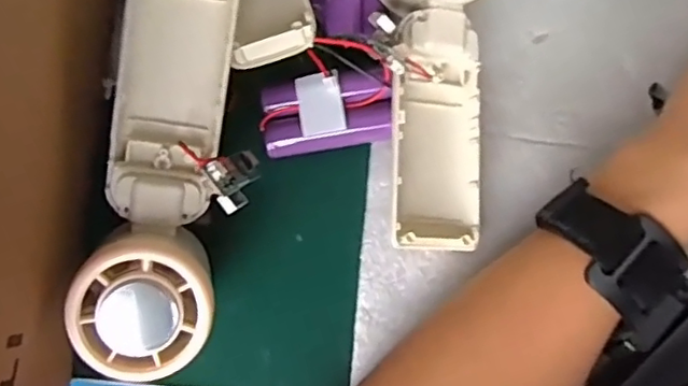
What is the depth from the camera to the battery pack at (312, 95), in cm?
30.9
